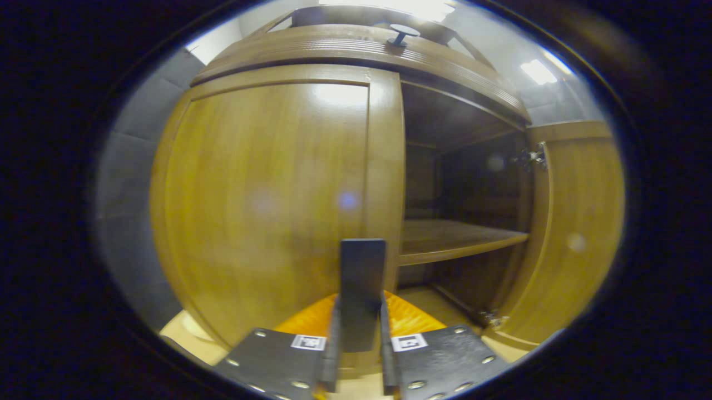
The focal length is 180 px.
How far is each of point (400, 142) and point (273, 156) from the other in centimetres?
9.0

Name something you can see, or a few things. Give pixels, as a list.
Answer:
- wooden shelf [456, 241]
- shoe cabinet [361, 50]

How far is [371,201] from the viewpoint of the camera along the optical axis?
0.118 metres

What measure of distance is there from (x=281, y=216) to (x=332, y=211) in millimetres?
34

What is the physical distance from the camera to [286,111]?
0.104 m

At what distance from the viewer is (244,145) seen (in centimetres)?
10.1

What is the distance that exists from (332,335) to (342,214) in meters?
0.084

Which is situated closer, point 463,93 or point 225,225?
point 225,225

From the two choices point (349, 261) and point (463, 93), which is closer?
point (349, 261)

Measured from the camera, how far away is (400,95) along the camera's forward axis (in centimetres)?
11.9

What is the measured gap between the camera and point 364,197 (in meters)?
0.117

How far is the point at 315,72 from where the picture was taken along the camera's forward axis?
0.344 ft

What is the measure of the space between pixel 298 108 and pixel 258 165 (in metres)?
0.054

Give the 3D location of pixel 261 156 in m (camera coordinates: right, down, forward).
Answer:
(-0.063, -0.035, 0.104)

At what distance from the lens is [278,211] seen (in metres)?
0.108

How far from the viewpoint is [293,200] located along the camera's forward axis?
110mm

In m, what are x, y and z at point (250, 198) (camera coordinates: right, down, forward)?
(-0.070, -0.003, 0.105)
